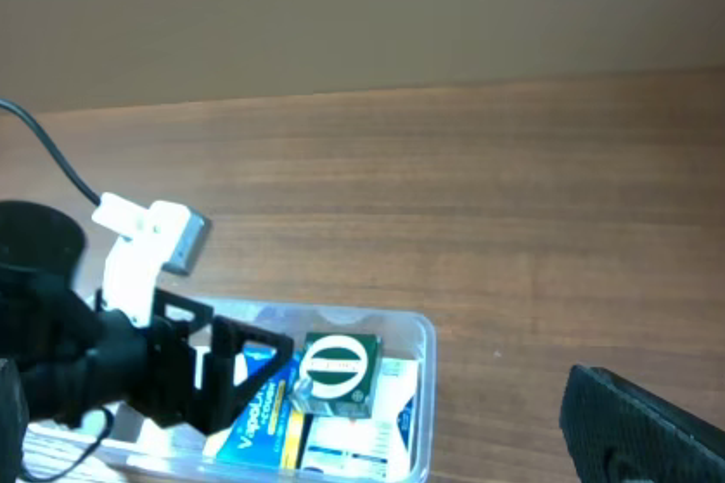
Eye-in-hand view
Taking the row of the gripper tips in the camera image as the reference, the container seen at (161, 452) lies below it.
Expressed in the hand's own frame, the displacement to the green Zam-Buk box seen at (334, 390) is 0.02 m right, 0.26 m down and 0.26 m forward.
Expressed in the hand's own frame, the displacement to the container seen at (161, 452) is 0.12 m left, 0.33 m down and 0.26 m forward.
